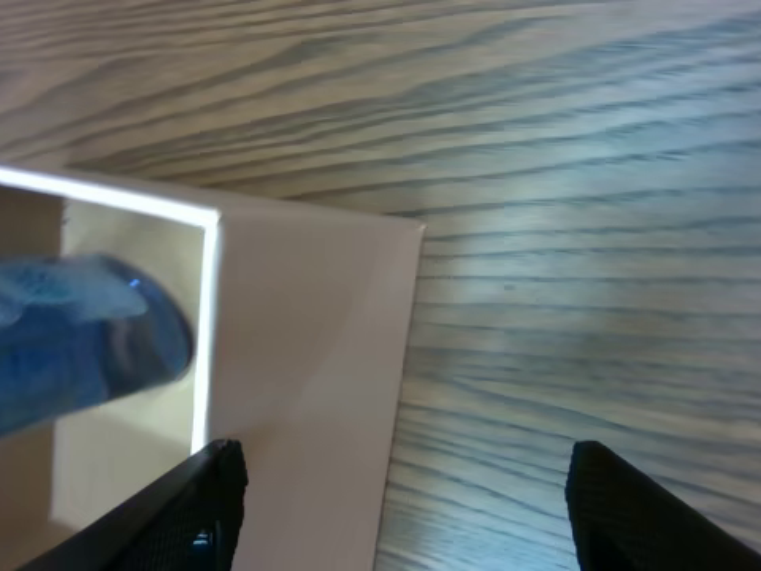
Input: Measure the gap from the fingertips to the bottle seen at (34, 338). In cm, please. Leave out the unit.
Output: 13.8
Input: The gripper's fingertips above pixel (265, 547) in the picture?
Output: yes
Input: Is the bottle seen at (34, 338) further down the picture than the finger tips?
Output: no
